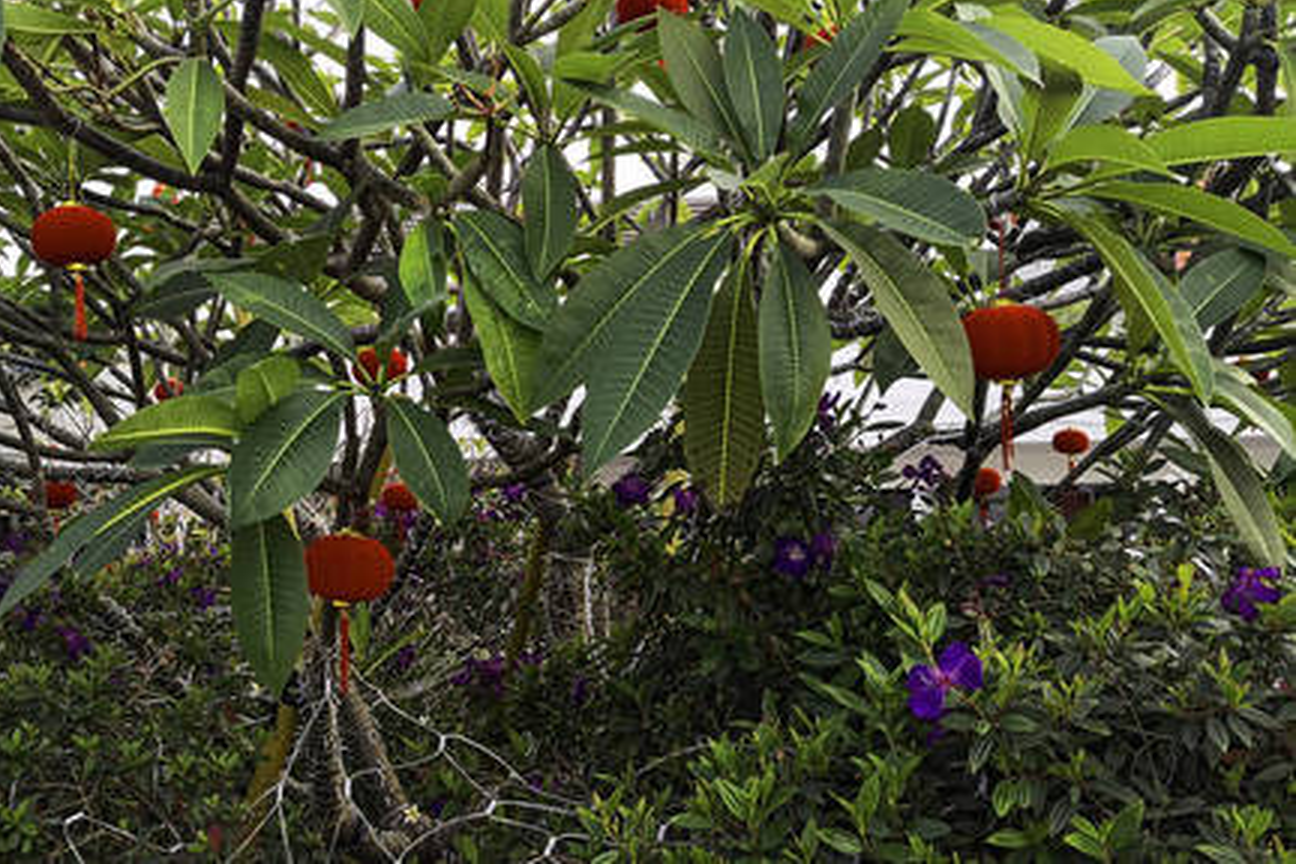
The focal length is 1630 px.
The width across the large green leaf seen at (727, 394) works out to 0.10 m.
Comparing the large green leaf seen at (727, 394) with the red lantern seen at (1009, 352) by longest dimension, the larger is the large green leaf.
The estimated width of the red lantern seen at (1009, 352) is 0.11 m.
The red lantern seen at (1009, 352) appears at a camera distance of 2.00 m.
